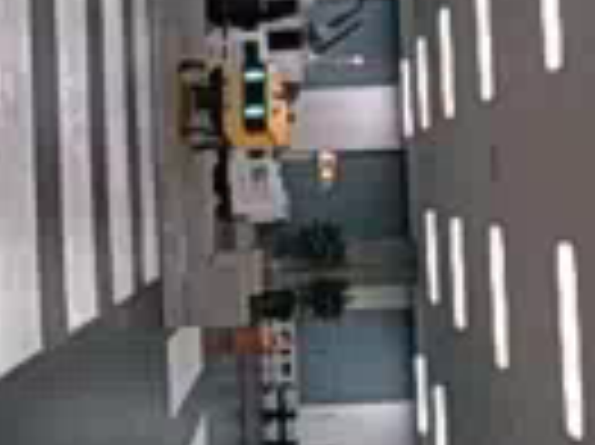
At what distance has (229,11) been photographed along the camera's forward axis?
8.979 m

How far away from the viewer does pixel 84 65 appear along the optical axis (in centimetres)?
444.3

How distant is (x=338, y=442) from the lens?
10655 millimetres

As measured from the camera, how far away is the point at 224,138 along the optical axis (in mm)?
7145

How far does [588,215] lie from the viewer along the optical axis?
5.959 meters

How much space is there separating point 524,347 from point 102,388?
4.173 meters

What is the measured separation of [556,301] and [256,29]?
3879 millimetres

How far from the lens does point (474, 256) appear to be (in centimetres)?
895.0

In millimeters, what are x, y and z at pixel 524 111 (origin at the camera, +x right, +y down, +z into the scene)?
(1680, -836, 7341)

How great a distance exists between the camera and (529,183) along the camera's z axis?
738.9 centimetres

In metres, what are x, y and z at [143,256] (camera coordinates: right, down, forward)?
(-0.900, 0.190, 5.745)

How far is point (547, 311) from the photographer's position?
7.058 meters

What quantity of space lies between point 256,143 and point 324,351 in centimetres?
414.3

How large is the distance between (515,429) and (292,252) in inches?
132.13

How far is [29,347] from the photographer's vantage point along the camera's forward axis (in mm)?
3471

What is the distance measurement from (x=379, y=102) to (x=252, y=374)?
126.95 inches

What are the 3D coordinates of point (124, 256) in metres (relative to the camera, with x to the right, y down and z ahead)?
(-0.915, 0.174, 5.226)
